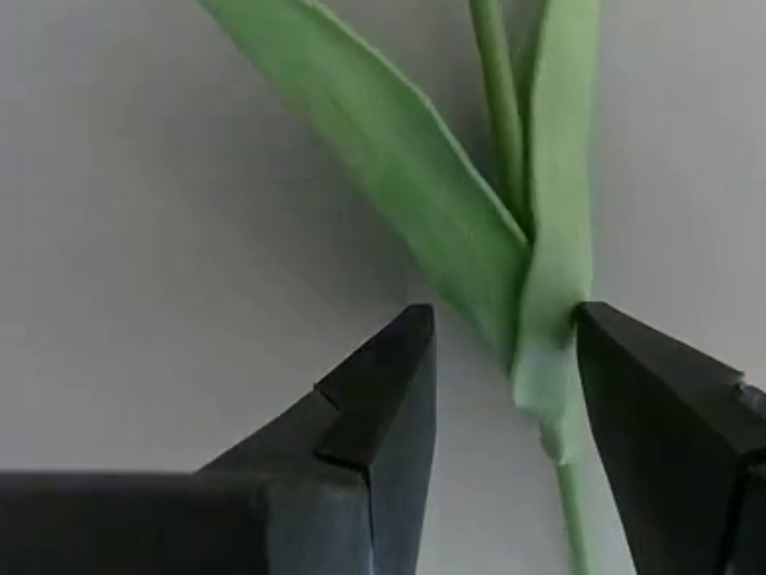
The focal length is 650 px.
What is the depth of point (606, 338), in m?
0.090
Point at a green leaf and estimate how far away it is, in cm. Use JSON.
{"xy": [370, 112], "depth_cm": 9.0}
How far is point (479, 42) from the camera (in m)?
0.090
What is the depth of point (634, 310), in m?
0.118
